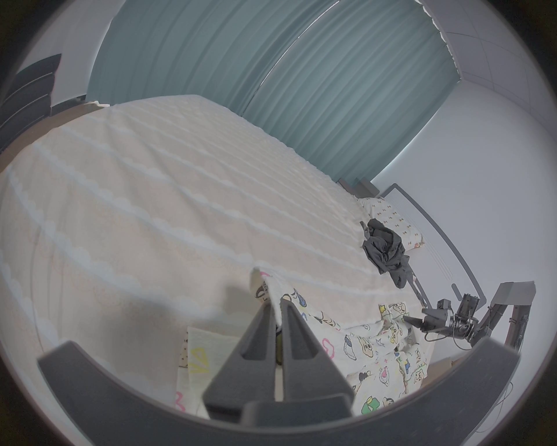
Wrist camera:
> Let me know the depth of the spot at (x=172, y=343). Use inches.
3.4 in
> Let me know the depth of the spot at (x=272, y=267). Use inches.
8.4 in
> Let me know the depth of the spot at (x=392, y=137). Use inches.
52.0 in
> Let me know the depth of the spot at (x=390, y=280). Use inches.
19.8 in
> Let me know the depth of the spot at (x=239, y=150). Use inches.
17.3 in
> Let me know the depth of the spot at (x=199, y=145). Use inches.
12.5 in
